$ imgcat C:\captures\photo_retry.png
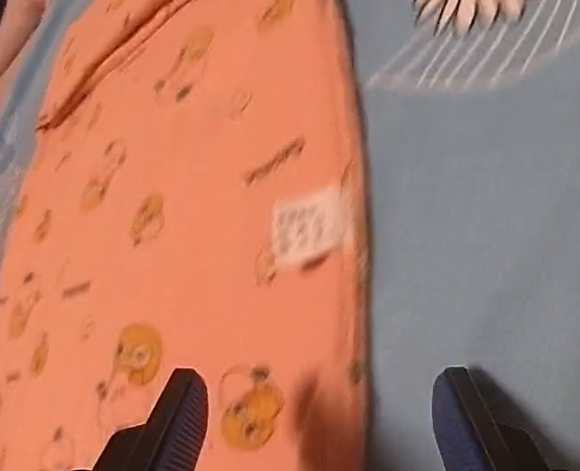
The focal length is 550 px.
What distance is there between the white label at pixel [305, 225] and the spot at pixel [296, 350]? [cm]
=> 3.9 cm.
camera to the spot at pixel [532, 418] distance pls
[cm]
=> 10.0 cm.
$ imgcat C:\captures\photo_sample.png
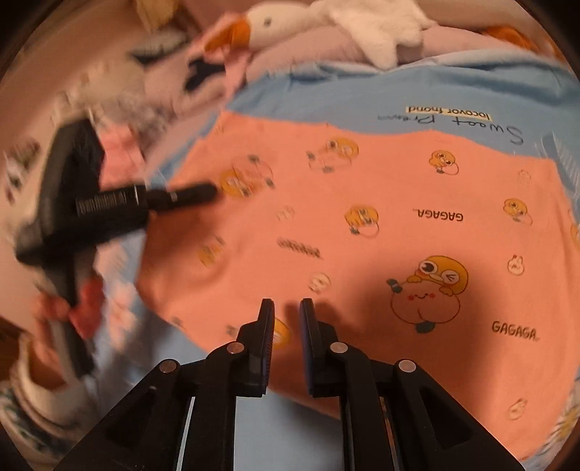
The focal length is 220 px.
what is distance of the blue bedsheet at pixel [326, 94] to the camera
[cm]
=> 27.8 cm.
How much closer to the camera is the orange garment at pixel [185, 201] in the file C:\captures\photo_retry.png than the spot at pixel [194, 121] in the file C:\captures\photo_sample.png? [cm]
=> 29.5 cm.
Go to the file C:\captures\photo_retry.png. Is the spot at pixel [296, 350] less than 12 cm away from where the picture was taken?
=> No.
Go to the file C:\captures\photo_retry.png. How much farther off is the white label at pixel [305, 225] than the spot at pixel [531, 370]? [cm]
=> 6.5 cm.
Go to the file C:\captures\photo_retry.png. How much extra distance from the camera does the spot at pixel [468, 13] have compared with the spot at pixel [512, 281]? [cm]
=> 3.5 cm.
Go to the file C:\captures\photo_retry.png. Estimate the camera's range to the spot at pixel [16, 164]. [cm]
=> 53.2 cm.
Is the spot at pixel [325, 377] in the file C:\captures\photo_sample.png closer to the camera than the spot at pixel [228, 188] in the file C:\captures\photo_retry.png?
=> Yes.
